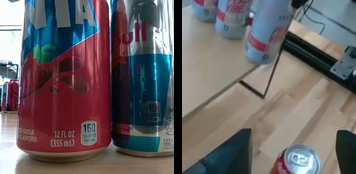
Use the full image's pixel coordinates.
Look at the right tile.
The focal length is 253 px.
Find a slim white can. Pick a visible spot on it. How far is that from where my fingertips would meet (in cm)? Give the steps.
Where the fingertips would meet: at (295, 140), depth ≈ 11.0 cm
Slim white can: at (271, 11), depth ≈ 34.8 cm
Ahead = object depth - fingertip depth = 34.8 - 11.0 = 23.8 cm
Right of the fingertips ≈ -1.0 cm
Down from the fingertips ≈ -13.7 cm
Distance = sqrt(ahead^2 + right^2 + down^2) = sqrt(23.8^2 + (-1.0)^2 + (-13.7)^2) = 27.5 cm
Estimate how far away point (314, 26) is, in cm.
261.6
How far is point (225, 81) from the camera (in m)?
0.381
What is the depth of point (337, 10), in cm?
301.3
